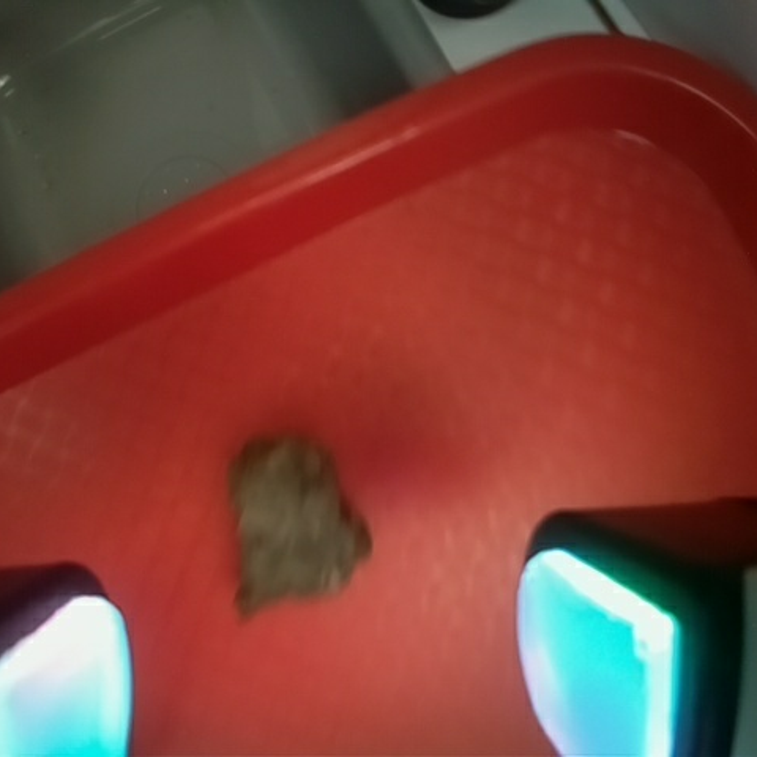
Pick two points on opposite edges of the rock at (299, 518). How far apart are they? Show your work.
Real size ≈ 4.1 cm
Endpoints: (293, 433), (306, 598)
Size in pixels = √((306 - 293)² + (598 - 433)²) = 166 px
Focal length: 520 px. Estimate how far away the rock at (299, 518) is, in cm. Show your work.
Depth = focal length · real size / size in pixels = 520 · 4.1 / 166 = 12.8 cm
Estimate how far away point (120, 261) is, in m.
0.121
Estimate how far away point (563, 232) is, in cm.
12.9
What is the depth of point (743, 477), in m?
0.124
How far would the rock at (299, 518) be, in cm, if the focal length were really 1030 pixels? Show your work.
Depth = focal length · real size / size in pixels = 1030 · 4.1 / 166 = 25.4 cm
